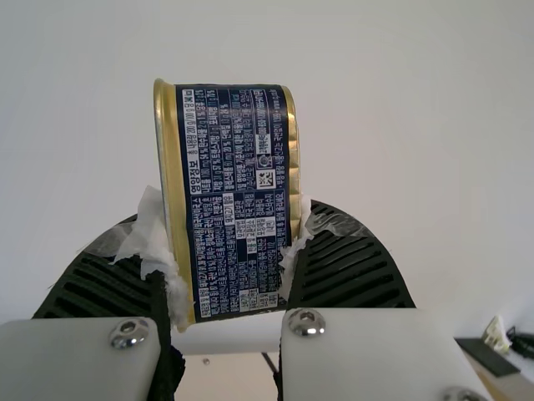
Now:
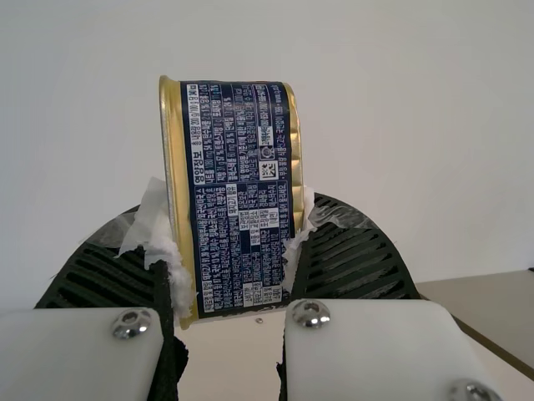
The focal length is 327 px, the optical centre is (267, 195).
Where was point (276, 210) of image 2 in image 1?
moved
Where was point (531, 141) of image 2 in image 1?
[479, 237]
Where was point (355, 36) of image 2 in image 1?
[355, 125]
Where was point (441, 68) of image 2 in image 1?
[420, 164]
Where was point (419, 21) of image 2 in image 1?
[411, 122]
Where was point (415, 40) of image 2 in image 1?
[404, 137]
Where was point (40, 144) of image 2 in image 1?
[50, 171]
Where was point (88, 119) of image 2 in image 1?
[101, 155]
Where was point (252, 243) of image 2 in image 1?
moved
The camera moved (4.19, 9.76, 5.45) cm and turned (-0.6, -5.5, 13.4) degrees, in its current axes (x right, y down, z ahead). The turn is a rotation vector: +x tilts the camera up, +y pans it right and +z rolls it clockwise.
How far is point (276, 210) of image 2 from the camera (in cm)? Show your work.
Match in image 1: it moved, so can't triangulate
Estimated depth ~ 10.8 cm
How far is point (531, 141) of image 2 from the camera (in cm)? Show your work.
Match in image 1: (479, 237)
Lens distortion: small
With the camera's turn undone = (479, 237) rotated by (0.6, 5.5, -13.4) degrees = (530, 179)
Disparity in y = 179 - 141 = 38 px
Pixels from centre = 179 - 195 = -16 px
Depth = (focal length * move down - pixels from centre * move ahead) / disparity = (327 * 9.76 - (-16) * 5.45) / 38 = (3191.52 - (-87.2)) / 38 = 3278.72 / 38 = 86.3 cm
